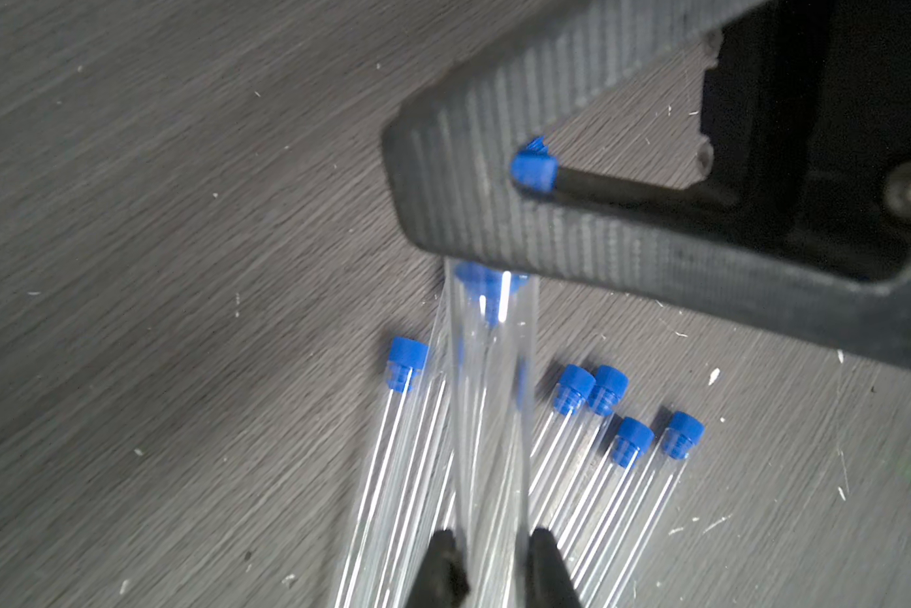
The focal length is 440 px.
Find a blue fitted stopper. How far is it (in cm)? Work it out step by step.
Pixel: (409, 353)
Opposite edges: (399, 391), (412, 339)
Apparent size = √((412 - 399)² + (391 - 339)²) = 54 px
Actual size ≈ 2.2 cm
Distance from the camera = focal length · actual size / apparent size = 440 · 2.2 / 54 = 17.9 cm
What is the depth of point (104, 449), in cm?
15.5
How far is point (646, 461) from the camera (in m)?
0.225
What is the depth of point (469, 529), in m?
0.122
